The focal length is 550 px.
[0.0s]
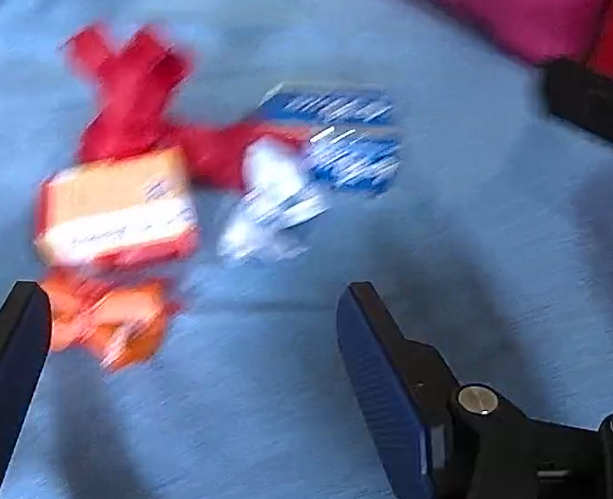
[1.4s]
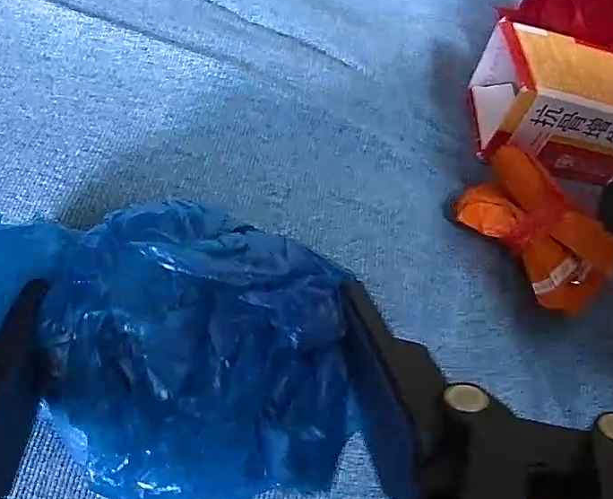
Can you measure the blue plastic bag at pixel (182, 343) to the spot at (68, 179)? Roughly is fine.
As the crow flies, the blue plastic bag at pixel (182, 343) to the spot at (68, 179) is 91 mm.
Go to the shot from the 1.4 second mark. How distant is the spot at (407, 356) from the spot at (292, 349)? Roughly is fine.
The segment joining the spot at (292, 349) and the spot at (407, 356) has a length of 22 mm.
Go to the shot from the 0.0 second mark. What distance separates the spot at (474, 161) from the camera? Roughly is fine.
The depth of the spot at (474, 161) is 390 mm.
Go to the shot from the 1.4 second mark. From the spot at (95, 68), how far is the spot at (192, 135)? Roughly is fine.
Between the spot at (95, 68) and the spot at (192, 135), the distance is 47 mm.
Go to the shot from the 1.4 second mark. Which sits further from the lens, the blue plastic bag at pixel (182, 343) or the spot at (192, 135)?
Of the spot at (192, 135) and the blue plastic bag at pixel (182, 343), the one farther from the camera is the spot at (192, 135).
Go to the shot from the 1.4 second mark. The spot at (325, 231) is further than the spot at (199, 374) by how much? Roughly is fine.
The spot at (325, 231) sits deeper in the scene than the spot at (199, 374), by 84 mm.
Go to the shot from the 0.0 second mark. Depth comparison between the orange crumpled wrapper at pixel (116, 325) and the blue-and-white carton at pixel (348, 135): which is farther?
From the camera's viewpoint, the farther of the orange crumpled wrapper at pixel (116, 325) and the blue-and-white carton at pixel (348, 135) is the blue-and-white carton.
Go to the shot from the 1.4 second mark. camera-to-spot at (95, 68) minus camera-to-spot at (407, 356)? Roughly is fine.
The camera's distance to the spot at (95, 68) is greater than its distance to the spot at (407, 356) by 88 mm.
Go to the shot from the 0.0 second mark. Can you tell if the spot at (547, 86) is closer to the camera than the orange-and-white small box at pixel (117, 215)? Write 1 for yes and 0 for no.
1
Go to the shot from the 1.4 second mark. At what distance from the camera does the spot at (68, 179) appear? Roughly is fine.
By my estimate, the spot at (68, 179) is 161 mm from the camera.
